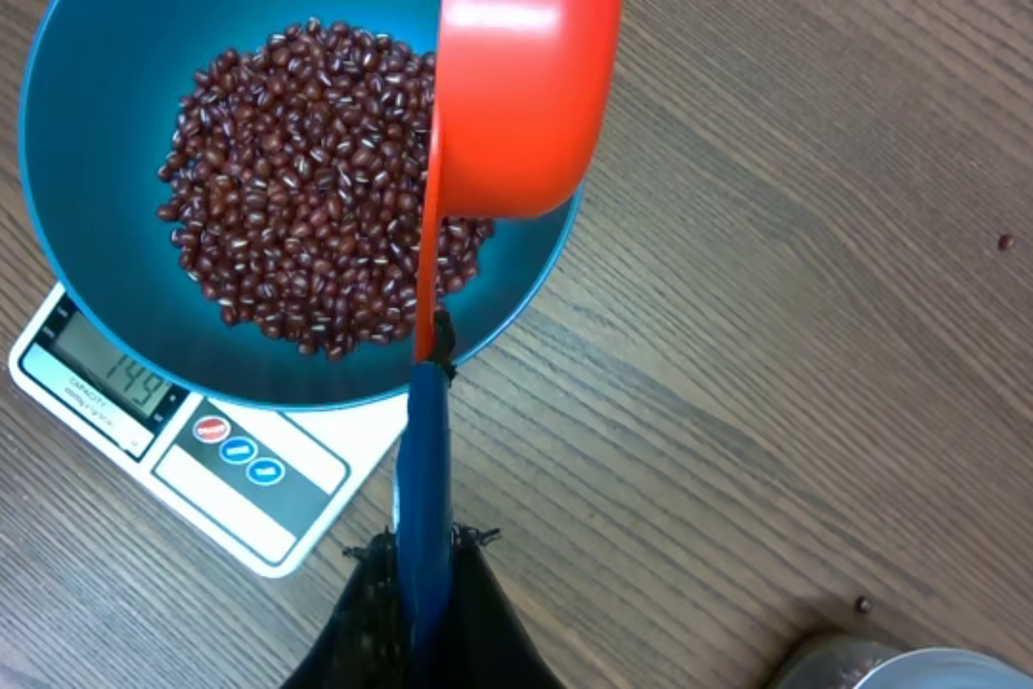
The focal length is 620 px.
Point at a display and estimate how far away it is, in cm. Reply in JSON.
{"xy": [136, 389], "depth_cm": 26.0}
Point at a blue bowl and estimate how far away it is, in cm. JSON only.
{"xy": [121, 50], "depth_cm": 20.5}
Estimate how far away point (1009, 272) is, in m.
0.28
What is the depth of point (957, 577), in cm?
27.6
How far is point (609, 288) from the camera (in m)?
0.28
